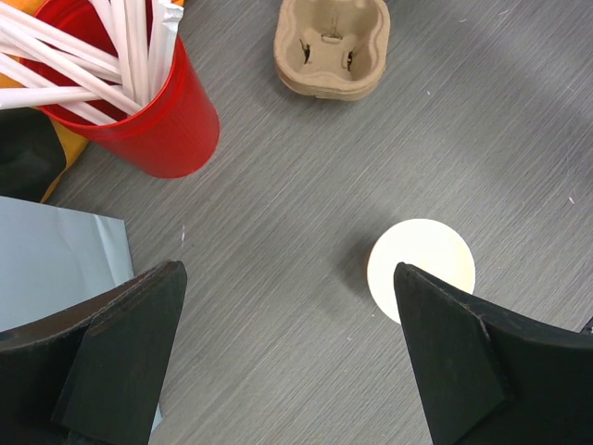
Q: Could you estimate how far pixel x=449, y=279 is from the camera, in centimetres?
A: about 29.3 cm
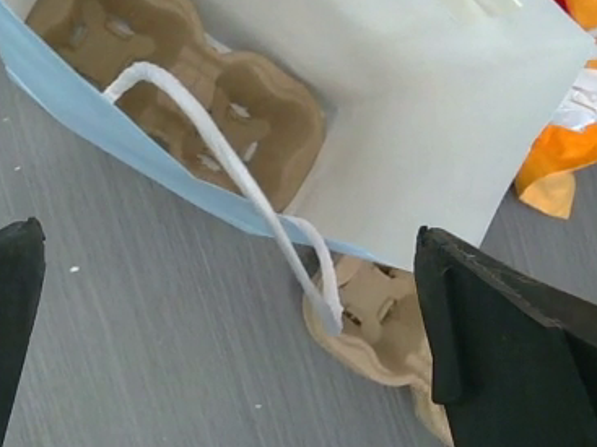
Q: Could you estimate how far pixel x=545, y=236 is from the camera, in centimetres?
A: about 59.0 cm
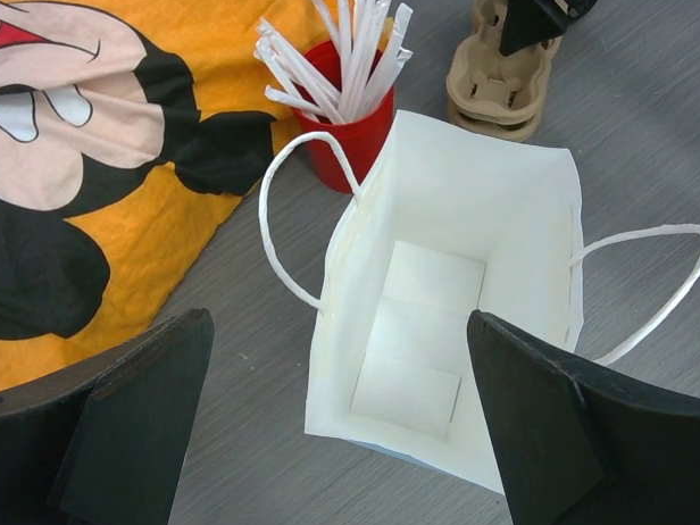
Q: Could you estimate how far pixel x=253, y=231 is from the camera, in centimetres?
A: about 56.9 cm
